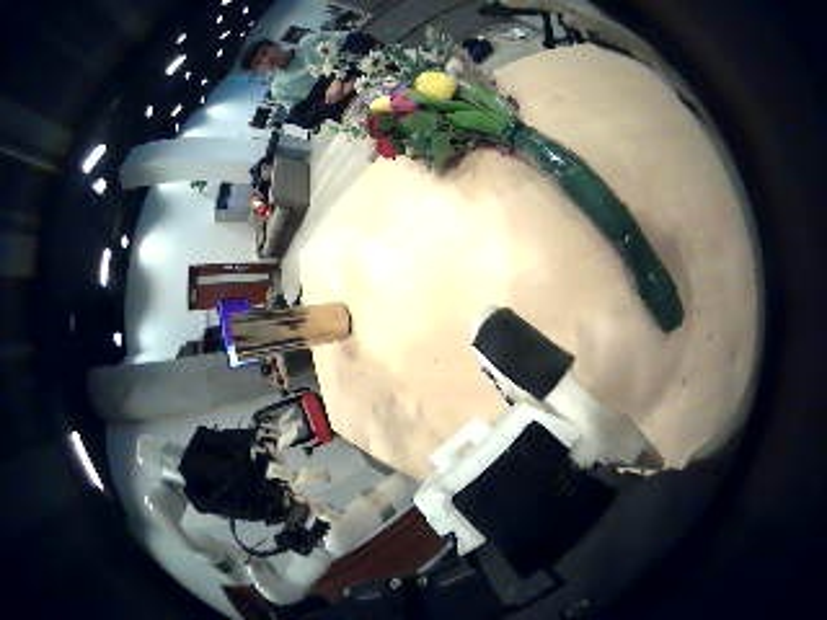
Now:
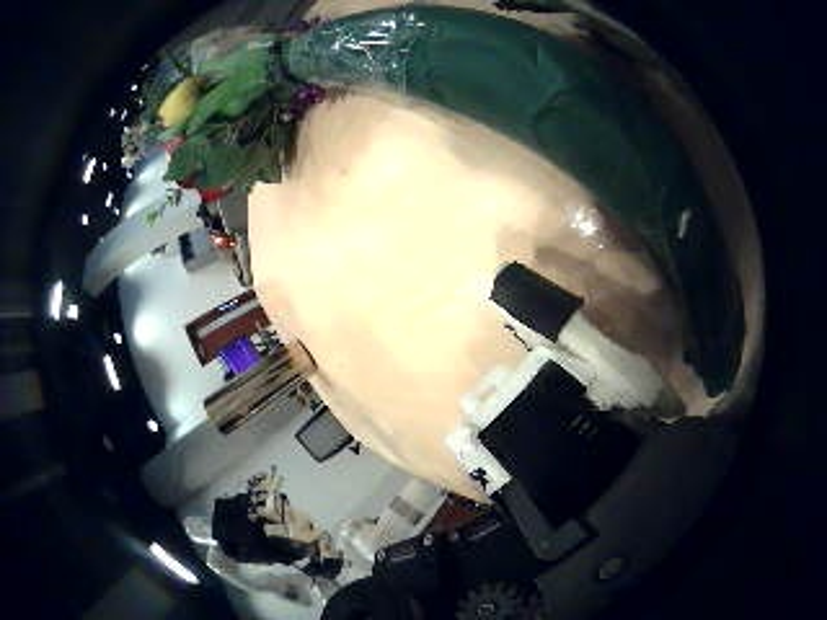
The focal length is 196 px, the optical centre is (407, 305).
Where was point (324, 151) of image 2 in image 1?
[486, 178]
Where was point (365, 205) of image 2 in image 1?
[506, 218]
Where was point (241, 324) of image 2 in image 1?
[240, 289]
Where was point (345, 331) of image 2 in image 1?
[433, 295]
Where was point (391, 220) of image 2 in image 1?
[520, 230]
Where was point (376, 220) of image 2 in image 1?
[510, 227]
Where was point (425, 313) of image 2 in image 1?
[521, 283]
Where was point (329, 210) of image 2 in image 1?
[474, 211]
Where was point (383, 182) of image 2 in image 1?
[523, 211]
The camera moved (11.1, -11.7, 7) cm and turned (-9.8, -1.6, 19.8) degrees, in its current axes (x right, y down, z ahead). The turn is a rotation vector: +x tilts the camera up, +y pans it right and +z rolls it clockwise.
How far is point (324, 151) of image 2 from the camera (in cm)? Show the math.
Same point in image 1: (486, 178)
Lens distortion: too large to triangulate
Estimated depth: about 12.5 cm
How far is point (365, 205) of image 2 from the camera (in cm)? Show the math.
Same point in image 1: (506, 218)
Lens distortion: too large to triangulate
Estimated depth: about 12.6 cm
